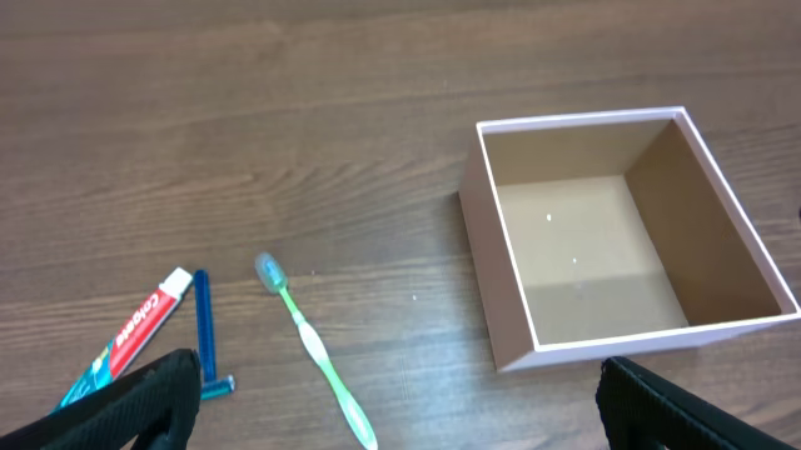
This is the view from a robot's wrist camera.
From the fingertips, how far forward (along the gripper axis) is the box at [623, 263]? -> Counting only the direction the gripper points, the box at [623, 263] is ahead of the jaw tips by 10.5 inches.
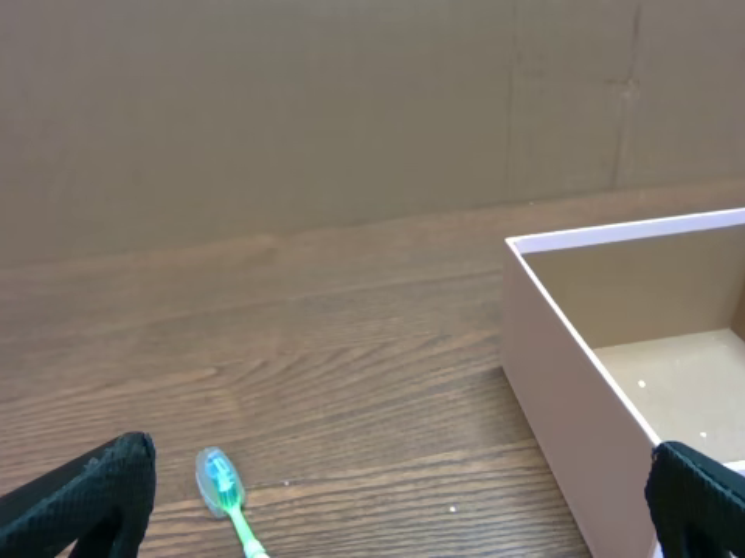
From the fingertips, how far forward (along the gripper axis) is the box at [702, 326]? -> Counting only the direction the gripper points, the box at [702, 326] is ahead of the jaw tips by 10.1 inches.
